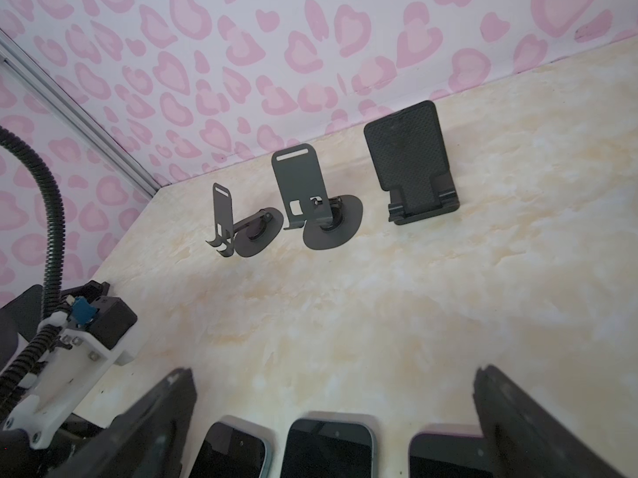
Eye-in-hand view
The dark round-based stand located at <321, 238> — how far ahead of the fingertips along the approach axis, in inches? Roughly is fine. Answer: 10 inches.
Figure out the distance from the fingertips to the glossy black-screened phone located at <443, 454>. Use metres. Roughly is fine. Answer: 0.14 metres.
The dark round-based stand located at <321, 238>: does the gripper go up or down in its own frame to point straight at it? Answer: Down.
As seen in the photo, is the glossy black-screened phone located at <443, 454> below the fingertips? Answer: Yes.
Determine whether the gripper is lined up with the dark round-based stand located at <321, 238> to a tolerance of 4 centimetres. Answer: No.
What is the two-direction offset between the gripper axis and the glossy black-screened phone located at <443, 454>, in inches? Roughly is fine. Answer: 3 inches right, 5 inches down.
